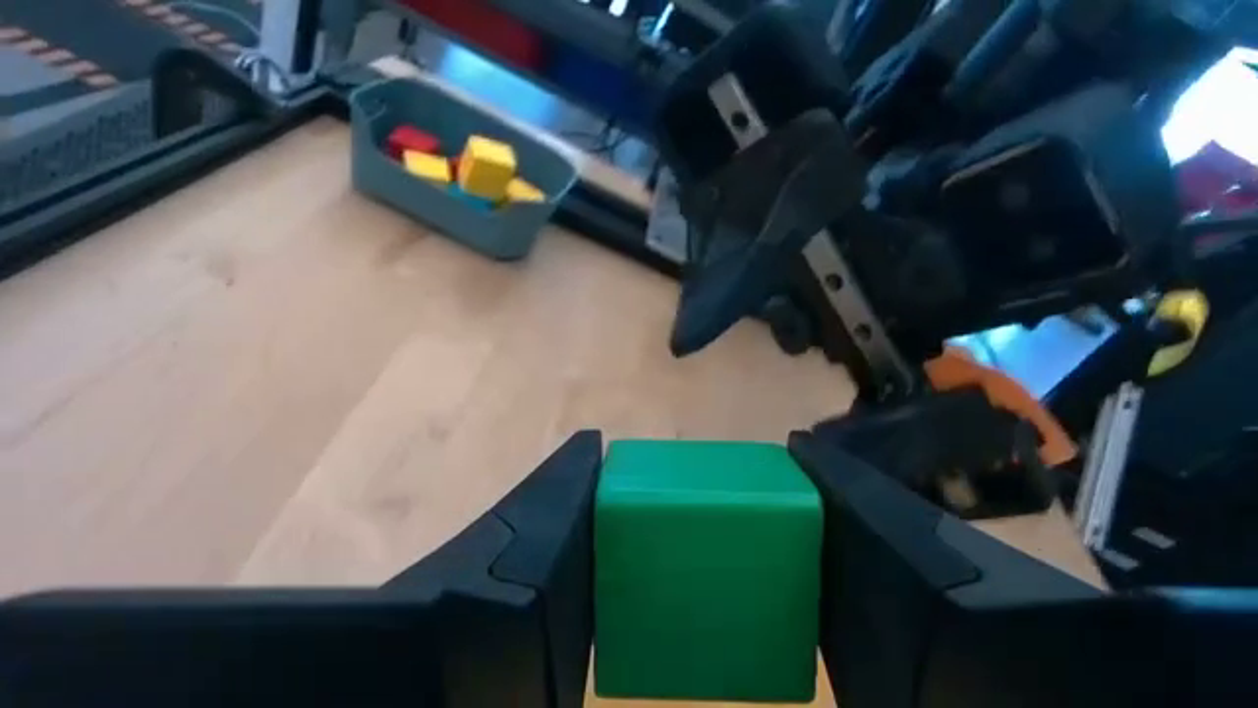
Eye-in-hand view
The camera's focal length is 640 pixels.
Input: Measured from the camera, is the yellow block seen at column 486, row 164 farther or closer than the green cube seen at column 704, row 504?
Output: farther
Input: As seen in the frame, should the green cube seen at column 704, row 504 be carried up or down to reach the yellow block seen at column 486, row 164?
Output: up
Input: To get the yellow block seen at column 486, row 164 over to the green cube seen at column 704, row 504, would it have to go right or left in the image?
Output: right
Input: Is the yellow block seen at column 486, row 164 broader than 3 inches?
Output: nope
